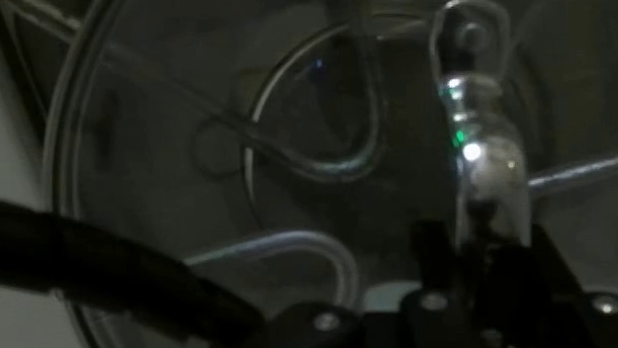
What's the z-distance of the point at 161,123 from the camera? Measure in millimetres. 242
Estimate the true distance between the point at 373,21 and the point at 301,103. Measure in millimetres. 34
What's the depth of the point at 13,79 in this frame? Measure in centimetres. 23.0
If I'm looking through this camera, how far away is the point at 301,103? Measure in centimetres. 23.9
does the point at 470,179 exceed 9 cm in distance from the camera Yes
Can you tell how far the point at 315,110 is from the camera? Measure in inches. 9.4
